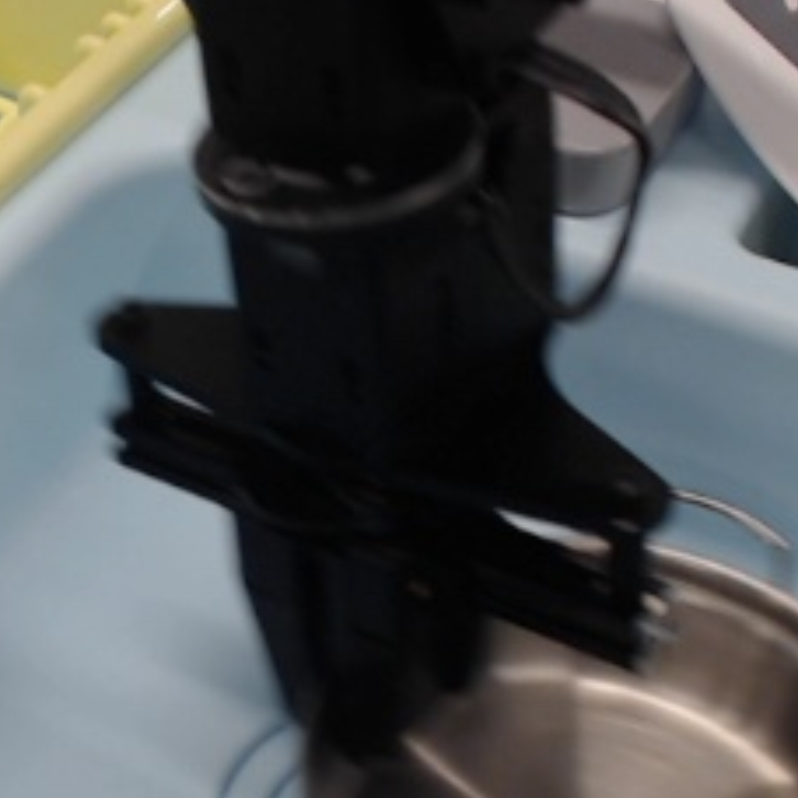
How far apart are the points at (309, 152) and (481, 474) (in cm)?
5.4
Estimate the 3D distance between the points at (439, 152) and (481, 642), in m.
0.096
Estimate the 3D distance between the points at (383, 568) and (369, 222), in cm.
6.0
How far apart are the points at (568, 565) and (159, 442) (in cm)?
7.5
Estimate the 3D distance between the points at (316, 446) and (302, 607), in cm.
3.6
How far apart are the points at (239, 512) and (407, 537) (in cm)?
2.9
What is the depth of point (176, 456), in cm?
35.1
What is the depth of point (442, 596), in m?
0.319
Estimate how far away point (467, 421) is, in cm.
31.3
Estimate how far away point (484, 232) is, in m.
0.306
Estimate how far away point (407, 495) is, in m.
0.319
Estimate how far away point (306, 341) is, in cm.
30.4
